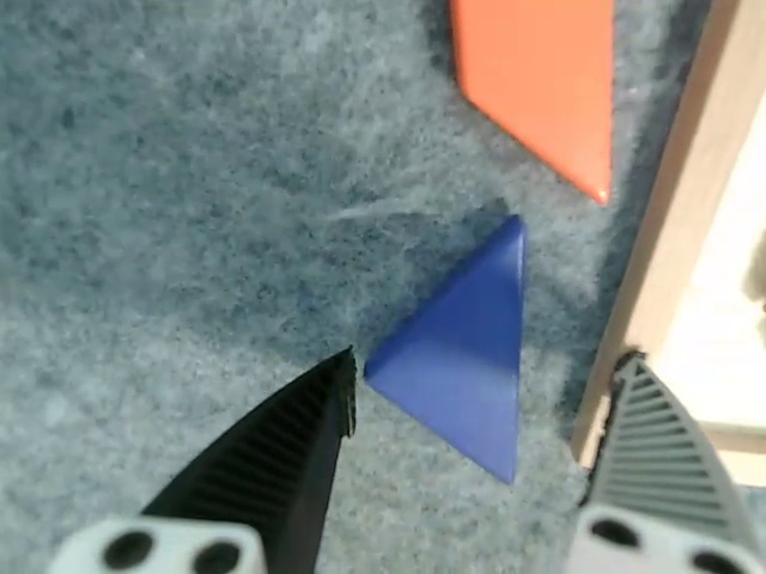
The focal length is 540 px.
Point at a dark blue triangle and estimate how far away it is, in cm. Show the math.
Pixel: (460, 358)
Endpoints: (382, 343), (519, 349)
Size in pixels = sqrt((519 - 382)^2 + (349 - 343)^2) = 137 px
Physical size ≈ 2.9 cm
Distance from the camera = focal length * physical size / size in pixels = 540 * 2.9 / 137 = 11.4 cm
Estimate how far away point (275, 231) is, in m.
0.113
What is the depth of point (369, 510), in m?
0.143
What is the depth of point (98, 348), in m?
0.125
